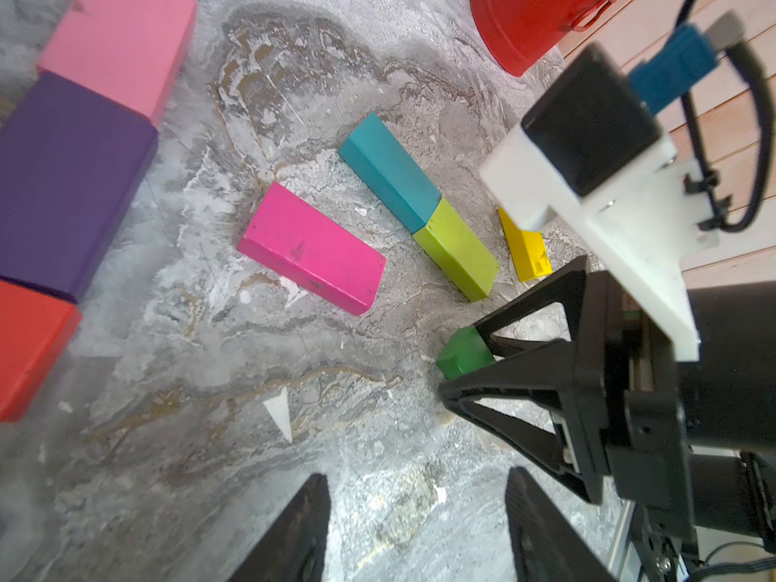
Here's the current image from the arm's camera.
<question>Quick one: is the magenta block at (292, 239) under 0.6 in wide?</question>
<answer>Nope.</answer>
